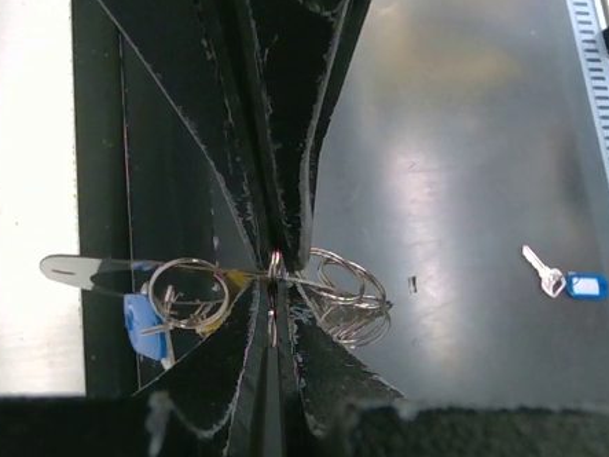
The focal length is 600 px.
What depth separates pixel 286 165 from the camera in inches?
4.94

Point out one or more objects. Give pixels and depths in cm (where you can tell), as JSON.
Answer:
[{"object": "metal plate", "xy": [463, 160], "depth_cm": 55.7}, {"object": "keyring", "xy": [345, 292]}]

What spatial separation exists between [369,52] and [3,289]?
14.41 inches

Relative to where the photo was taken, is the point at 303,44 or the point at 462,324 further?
the point at 462,324

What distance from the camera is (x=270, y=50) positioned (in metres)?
0.10

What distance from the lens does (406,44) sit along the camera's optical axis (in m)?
0.57

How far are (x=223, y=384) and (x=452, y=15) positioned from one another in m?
0.59

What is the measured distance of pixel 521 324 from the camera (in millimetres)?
534

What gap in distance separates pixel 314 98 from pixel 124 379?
353mm

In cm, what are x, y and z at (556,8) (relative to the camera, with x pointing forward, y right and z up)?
(64.8, 27.2, 23.8)

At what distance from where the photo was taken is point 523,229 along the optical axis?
56.2 centimetres

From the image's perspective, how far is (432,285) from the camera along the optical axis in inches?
20.18

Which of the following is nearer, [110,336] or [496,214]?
[110,336]

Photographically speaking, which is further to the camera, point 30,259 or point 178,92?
point 30,259

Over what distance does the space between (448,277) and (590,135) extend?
24.3 cm

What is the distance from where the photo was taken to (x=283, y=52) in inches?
4.07

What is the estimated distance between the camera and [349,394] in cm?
8.0

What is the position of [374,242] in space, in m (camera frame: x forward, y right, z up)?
(0.503, 0.058, -0.012)
